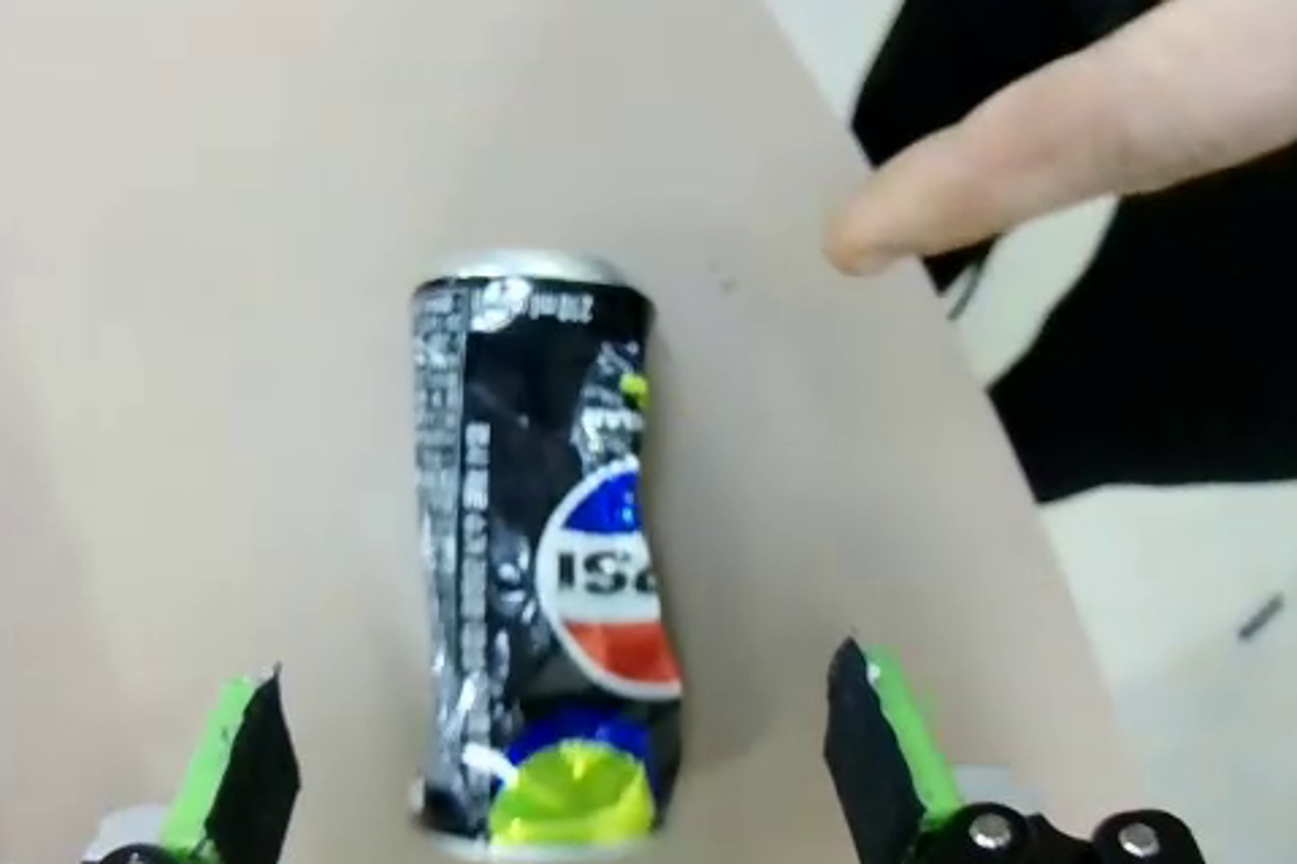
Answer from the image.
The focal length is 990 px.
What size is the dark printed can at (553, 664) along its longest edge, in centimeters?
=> 11
